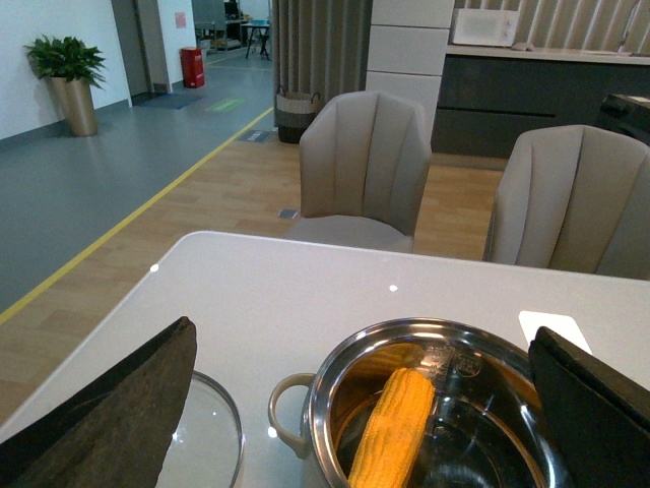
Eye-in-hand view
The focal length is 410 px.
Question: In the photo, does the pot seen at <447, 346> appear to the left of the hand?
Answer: No.

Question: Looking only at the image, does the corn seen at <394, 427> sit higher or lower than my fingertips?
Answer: Lower.

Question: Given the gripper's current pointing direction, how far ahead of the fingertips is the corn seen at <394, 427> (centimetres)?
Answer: 16.0 cm.

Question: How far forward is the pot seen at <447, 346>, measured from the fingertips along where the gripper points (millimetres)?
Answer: 233 mm.

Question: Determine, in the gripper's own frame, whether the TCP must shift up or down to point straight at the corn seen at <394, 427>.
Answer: Down.

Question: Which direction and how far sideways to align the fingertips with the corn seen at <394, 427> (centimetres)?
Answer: Right 5.5 cm.

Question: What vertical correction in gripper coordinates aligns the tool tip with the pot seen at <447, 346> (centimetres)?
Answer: Down 22.4 cm.

